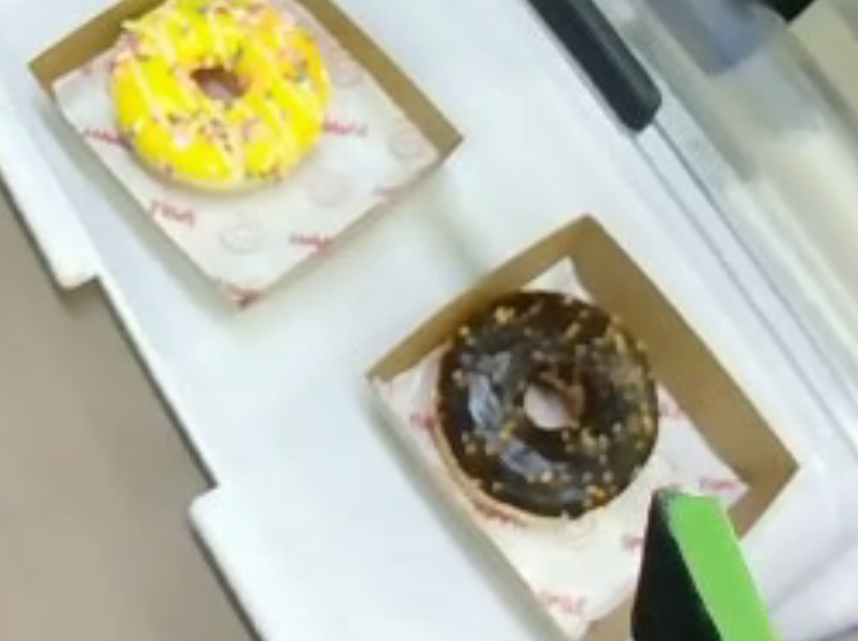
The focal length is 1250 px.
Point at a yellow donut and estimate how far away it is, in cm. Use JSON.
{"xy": [222, 91], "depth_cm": 54.3}
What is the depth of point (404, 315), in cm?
51.7
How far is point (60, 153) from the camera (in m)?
0.522
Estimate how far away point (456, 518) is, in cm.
47.9
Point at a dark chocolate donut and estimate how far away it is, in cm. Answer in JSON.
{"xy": [535, 342], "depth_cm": 48.3}
